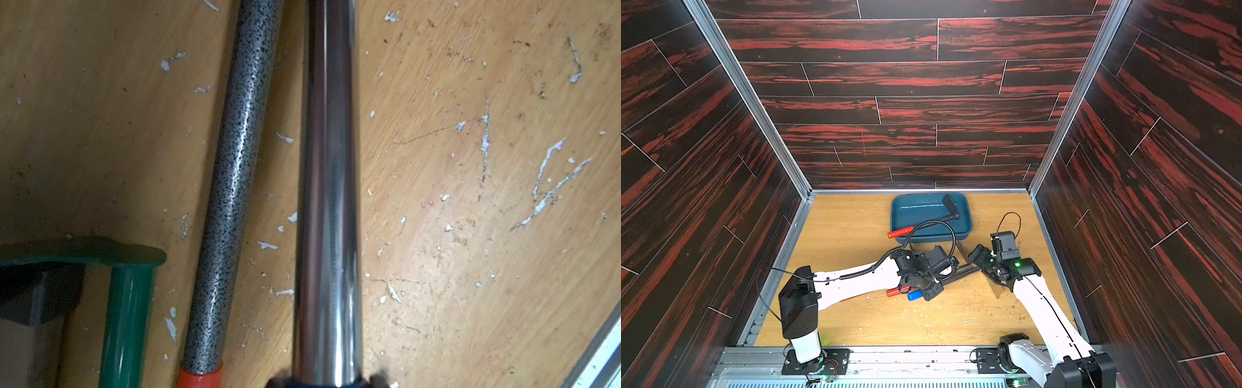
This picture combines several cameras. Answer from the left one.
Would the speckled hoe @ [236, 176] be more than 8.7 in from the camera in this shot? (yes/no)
No.

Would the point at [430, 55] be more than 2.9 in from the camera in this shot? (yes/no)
Yes.

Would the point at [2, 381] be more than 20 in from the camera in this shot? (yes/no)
No.

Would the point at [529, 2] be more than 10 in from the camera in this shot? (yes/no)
No.

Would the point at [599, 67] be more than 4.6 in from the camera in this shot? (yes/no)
Yes.

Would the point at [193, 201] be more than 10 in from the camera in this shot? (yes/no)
No.

